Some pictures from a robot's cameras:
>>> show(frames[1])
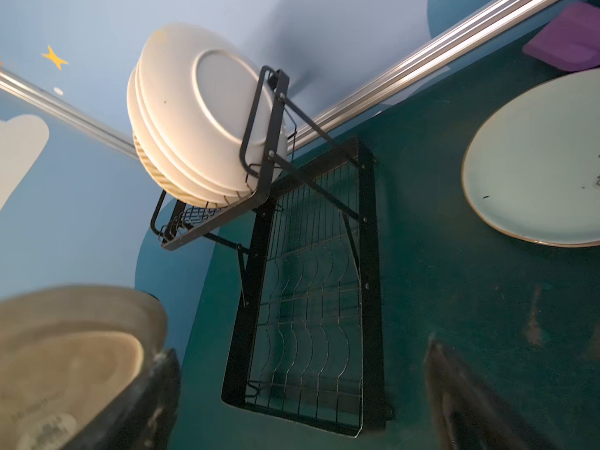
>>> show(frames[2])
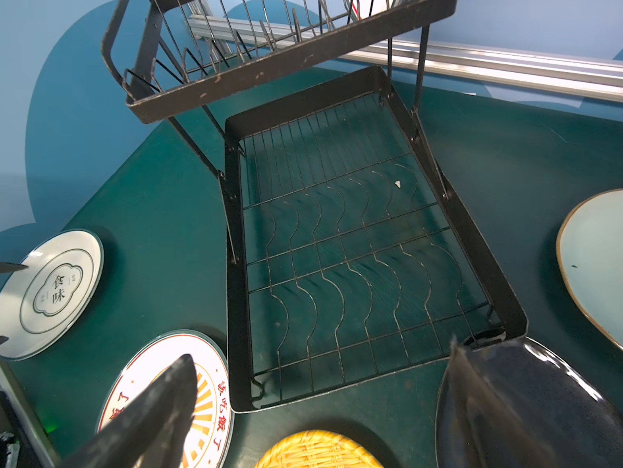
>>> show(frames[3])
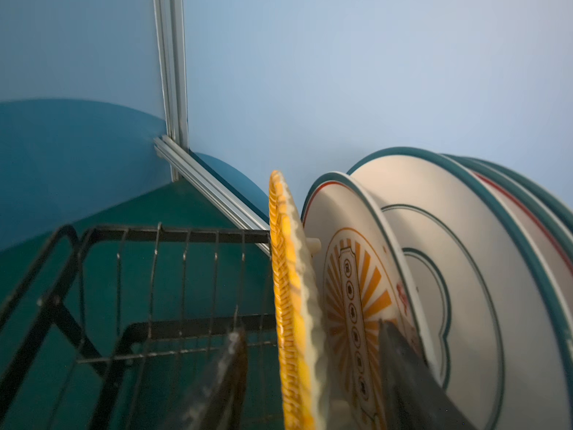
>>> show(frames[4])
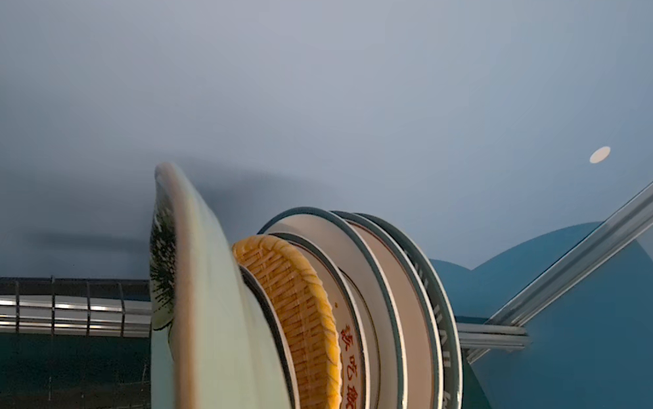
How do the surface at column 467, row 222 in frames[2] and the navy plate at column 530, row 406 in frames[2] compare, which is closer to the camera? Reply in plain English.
Of the two, the surface at column 467, row 222 in frames[2] and the navy plate at column 530, row 406 in frames[2], the one nearest the camera is the navy plate at column 530, row 406 in frames[2].
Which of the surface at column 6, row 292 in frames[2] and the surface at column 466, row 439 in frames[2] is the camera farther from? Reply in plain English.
Of the two, the surface at column 6, row 292 in frames[2] and the surface at column 466, row 439 in frames[2], the farther is the surface at column 6, row 292 in frames[2].
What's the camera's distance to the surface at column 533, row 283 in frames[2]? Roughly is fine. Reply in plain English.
The z-distance from the camera to the surface at column 533, row 283 in frames[2] is 307 millimetres.
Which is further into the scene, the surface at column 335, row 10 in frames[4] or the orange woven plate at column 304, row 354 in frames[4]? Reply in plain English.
Of the surface at column 335, row 10 in frames[4] and the orange woven plate at column 304, row 354 in frames[4], the one farther from the camera is the surface at column 335, row 10 in frames[4].
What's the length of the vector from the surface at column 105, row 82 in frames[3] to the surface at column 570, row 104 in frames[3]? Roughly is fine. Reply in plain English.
The distance of the surface at column 105, row 82 in frames[3] from the surface at column 570, row 104 in frames[3] is about 619 millimetres.
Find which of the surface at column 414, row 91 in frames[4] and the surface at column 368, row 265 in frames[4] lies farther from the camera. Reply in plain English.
Of the surface at column 414, row 91 in frames[4] and the surface at column 368, row 265 in frames[4], the more distant from the viewpoint is the surface at column 414, row 91 in frames[4].
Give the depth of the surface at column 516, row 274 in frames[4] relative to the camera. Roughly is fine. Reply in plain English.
The camera is separated from the surface at column 516, row 274 in frames[4] by 810 millimetres.
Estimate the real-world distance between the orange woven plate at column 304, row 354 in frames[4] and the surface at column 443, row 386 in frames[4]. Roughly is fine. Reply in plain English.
The orange woven plate at column 304, row 354 in frames[4] and the surface at column 443, row 386 in frames[4] sit about 78 millimetres from each other.
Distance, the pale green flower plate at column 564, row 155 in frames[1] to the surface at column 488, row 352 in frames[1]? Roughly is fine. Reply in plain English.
The 3D distance between the pale green flower plate at column 564, row 155 in frames[1] and the surface at column 488, row 352 in frames[1] comes to 221 millimetres.
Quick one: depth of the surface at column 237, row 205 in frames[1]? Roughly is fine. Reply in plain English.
The distance between the lens and the surface at column 237, row 205 in frames[1] is 312 millimetres.
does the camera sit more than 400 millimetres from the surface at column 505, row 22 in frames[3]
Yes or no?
no
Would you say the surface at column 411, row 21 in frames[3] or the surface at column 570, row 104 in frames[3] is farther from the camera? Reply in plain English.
Of the surface at column 411, row 21 in frames[3] and the surface at column 570, row 104 in frames[3], the one with the larger depth is the surface at column 411, row 21 in frames[3].
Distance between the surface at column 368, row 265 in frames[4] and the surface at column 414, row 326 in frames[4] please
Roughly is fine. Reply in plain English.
The distance of the surface at column 368, row 265 in frames[4] from the surface at column 414, row 326 in frames[4] is about 41 millimetres.
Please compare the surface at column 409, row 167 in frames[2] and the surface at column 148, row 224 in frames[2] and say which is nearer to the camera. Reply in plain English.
Of the surface at column 409, row 167 in frames[2] and the surface at column 148, row 224 in frames[2], the one in front from the camera's view is the surface at column 409, row 167 in frames[2].
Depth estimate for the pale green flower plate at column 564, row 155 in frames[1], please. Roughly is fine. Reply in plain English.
The pale green flower plate at column 564, row 155 in frames[1] sits 309 millimetres from the camera.
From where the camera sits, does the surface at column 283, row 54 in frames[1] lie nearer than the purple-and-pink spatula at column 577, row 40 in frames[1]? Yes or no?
no
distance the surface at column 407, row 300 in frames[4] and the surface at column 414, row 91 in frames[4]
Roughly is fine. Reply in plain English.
The actual distance between the surface at column 407, row 300 in frames[4] and the surface at column 414, row 91 in frames[4] is close to 262 millimetres.
